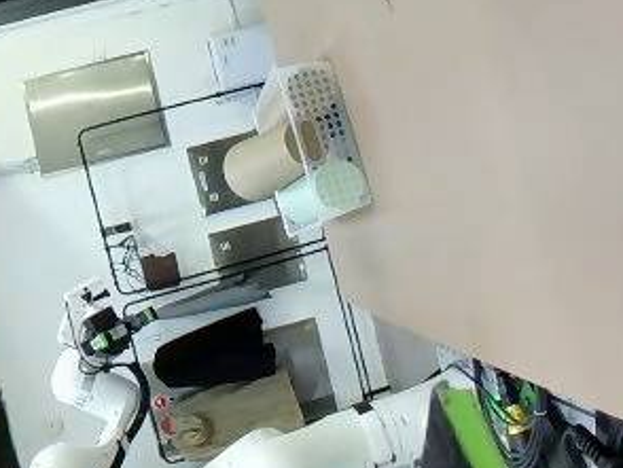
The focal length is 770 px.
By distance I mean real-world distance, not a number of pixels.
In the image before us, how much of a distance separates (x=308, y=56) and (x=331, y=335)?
138.45 inches

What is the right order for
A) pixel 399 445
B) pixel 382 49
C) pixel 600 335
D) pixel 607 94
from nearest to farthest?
pixel 607 94, pixel 600 335, pixel 382 49, pixel 399 445

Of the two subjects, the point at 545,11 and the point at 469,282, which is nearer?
the point at 545,11

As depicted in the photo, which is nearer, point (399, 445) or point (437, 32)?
point (437, 32)

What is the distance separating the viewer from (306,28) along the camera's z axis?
1.038 m

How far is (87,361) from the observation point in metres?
1.361

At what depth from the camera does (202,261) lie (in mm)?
4345

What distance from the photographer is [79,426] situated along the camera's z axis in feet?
13.866

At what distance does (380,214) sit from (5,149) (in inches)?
145.33

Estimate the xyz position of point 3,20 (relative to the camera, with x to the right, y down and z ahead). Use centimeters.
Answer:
(-176.9, -123.6, 408.4)

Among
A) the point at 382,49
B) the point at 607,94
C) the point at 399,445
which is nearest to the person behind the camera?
the point at 607,94

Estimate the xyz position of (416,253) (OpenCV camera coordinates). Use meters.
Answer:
(0.118, 0.022, 0.859)

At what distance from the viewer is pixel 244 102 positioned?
436.1 cm

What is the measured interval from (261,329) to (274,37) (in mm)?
3218

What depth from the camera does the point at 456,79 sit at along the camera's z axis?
0.621m

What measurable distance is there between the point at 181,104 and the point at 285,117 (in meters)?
3.446

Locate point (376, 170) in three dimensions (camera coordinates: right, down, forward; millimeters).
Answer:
(78, -75, 921)

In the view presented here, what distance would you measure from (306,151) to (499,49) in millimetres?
424

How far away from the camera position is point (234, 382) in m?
4.294

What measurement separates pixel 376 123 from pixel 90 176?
11.796 ft

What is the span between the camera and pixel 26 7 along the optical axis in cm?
409.8

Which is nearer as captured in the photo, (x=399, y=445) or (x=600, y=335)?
(x=600, y=335)

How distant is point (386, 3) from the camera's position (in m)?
0.716
